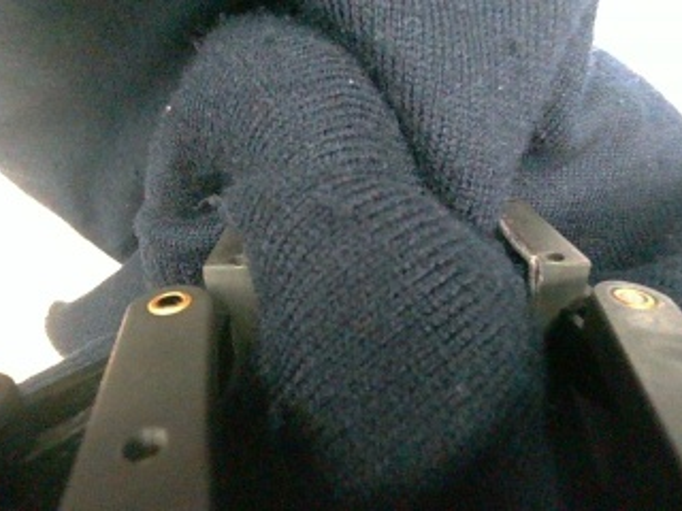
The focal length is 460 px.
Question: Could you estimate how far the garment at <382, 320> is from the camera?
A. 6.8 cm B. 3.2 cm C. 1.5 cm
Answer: A. 6.8 cm

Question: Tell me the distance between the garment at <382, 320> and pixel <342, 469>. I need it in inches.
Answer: 0.9 in

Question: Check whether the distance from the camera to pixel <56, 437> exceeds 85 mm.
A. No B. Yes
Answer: A. No

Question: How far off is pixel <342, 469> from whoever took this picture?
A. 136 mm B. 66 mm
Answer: B. 66 mm

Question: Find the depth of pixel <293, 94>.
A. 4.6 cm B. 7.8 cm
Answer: B. 7.8 cm

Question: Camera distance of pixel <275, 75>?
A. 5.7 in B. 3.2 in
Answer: B. 3.2 in

